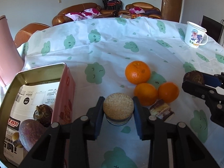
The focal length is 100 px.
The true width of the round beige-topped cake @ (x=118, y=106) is three centimetres.
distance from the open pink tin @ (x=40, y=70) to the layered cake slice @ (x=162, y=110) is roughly twenty-two centimetres
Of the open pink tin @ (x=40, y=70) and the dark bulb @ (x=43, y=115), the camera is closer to the dark bulb.
